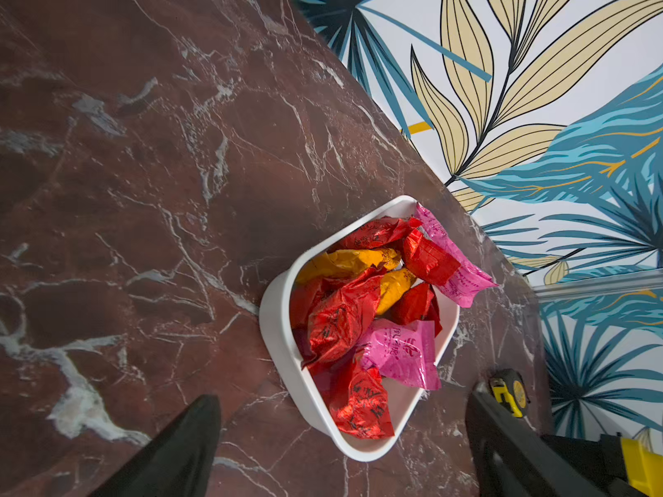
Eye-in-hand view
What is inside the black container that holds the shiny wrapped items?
The container is white; it holds red, pink and golden-yellow wrapped pieces.
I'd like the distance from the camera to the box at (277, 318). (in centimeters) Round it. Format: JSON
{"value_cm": 20}
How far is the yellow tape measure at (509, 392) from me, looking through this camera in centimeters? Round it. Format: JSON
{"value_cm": 46}
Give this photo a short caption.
Wrapped candies on a marbled surface
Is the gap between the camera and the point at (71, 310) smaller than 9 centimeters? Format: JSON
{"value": false}
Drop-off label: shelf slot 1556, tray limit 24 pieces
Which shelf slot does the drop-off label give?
The label gives shelf slot 1556.
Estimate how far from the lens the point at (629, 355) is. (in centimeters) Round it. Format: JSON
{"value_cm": 65}
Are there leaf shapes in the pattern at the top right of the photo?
Yes, large leaf shapes.
